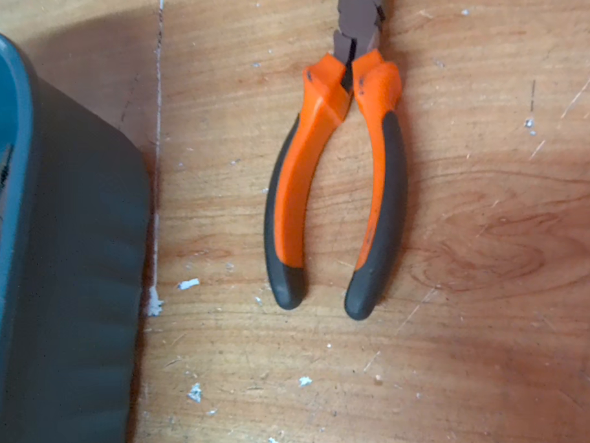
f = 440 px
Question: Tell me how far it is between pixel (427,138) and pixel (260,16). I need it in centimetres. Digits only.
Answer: 10.4

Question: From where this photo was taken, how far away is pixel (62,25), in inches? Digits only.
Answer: 11.4

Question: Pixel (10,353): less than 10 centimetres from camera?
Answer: no

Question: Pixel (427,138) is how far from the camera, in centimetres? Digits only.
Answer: 16.4

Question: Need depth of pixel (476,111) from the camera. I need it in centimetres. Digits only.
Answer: 15.7

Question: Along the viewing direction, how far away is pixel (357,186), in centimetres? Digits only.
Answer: 17.4

